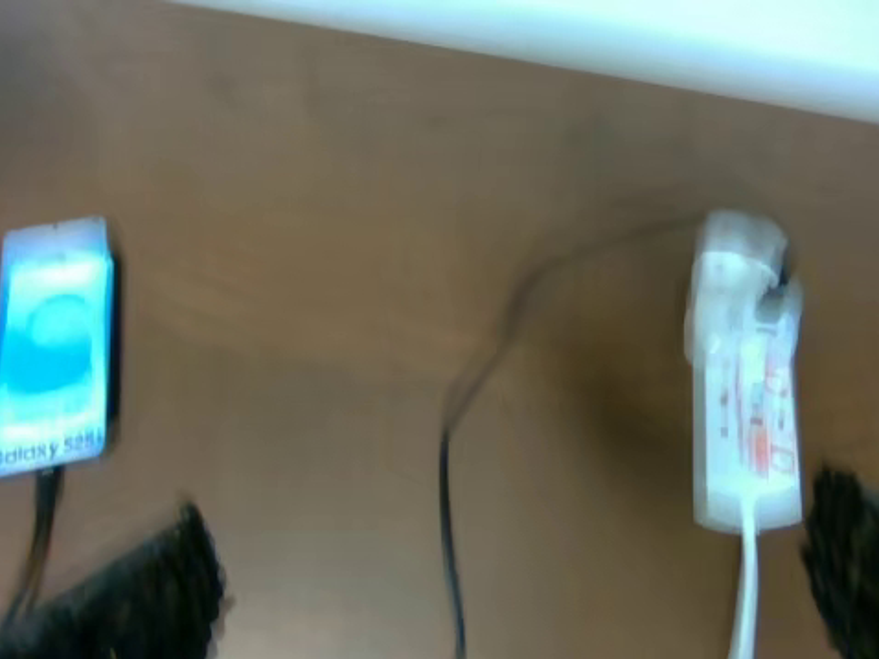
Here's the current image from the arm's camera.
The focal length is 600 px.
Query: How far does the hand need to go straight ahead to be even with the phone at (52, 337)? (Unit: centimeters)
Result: 28.3
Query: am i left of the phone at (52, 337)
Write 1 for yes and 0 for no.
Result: 0
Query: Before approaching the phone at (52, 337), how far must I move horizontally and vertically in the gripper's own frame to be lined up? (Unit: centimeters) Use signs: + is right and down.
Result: (-29.5, 9.8)
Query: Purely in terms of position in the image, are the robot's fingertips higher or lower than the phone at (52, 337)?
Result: lower
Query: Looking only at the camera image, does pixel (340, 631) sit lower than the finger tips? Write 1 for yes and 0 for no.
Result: 1
